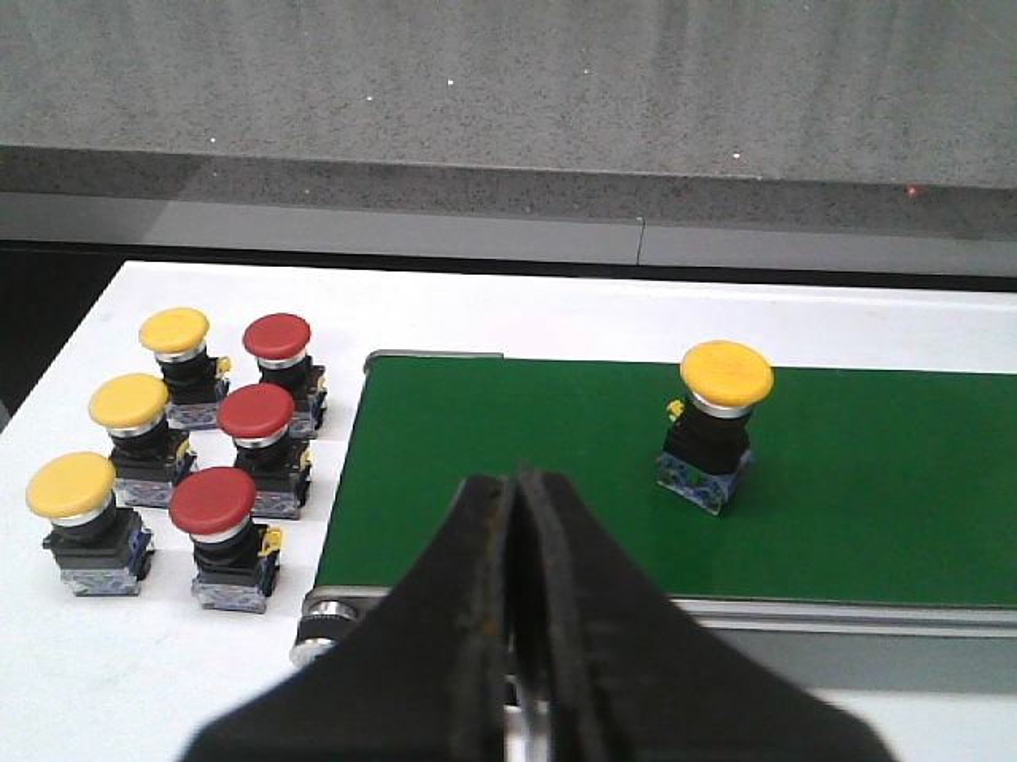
Q1. After a horizontal mirror of the image, is the green conveyor belt at pixel (877, 496) found to the right or left of the red button at pixel (213, 499)?
A1. left

Q2. Is this statement true or false: the green conveyor belt at pixel (877, 496) is not to the right of the red button at pixel (213, 499)?
A2. false

